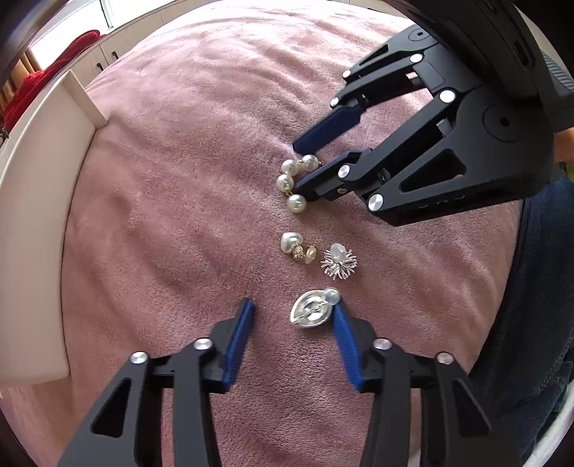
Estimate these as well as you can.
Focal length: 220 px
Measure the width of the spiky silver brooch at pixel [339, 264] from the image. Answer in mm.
approximately 21 mm
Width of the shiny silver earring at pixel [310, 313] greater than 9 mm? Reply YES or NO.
YES
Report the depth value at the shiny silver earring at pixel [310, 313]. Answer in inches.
approximately 4.4 in
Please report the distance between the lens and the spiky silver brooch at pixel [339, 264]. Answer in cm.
approximately 12.3 cm
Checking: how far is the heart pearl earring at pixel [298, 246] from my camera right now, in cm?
approximately 12.5 cm
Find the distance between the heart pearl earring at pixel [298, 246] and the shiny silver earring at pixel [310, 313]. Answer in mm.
approximately 38 mm
